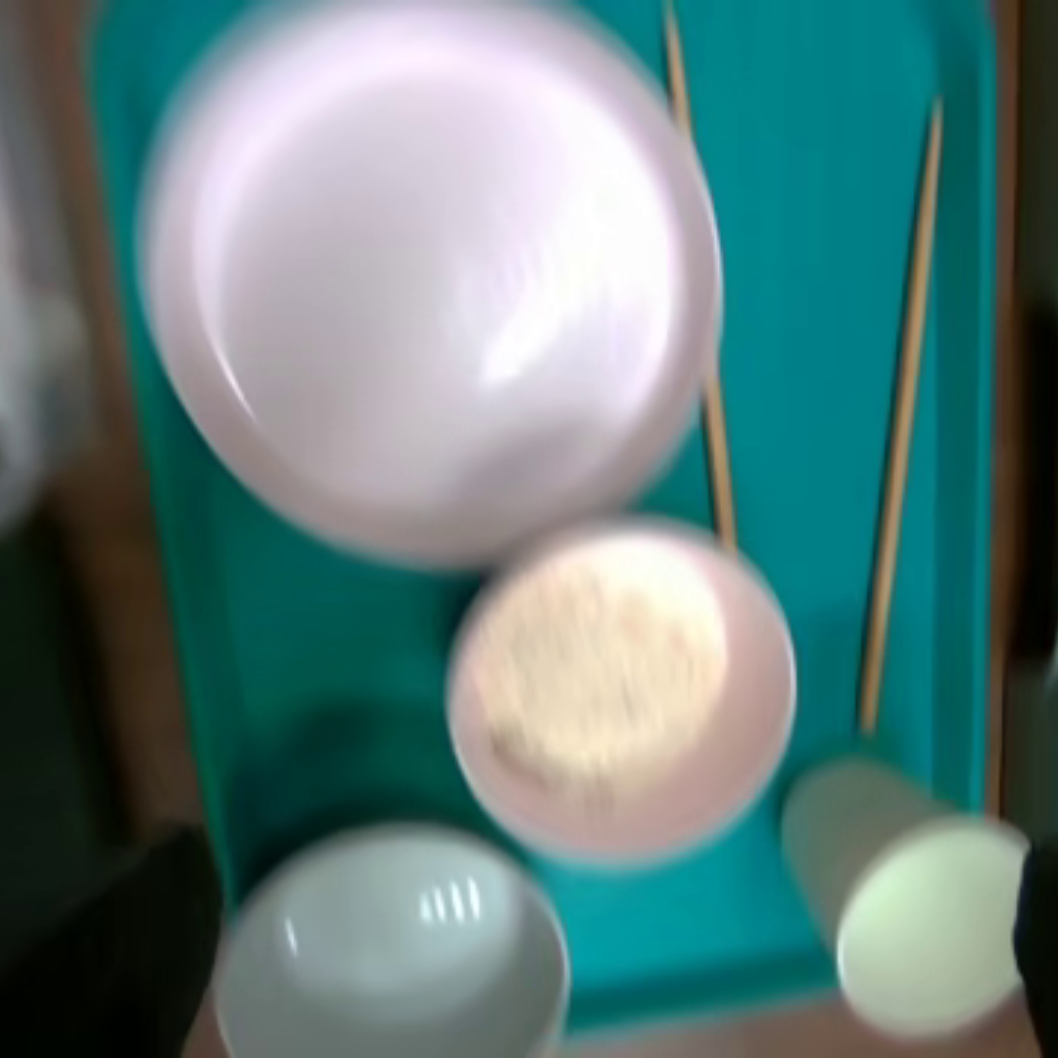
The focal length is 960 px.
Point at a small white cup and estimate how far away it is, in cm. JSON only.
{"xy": [903, 865], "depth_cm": 31.5}
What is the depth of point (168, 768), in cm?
34.8
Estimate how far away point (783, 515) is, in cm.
37.2
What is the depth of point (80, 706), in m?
0.332
